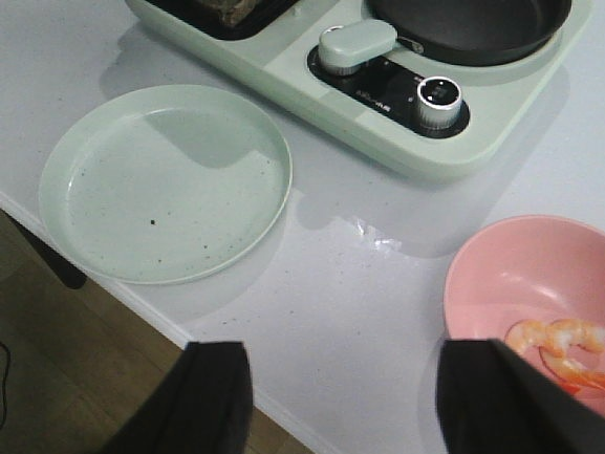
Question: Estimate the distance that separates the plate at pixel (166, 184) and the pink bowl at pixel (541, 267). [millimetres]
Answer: 283

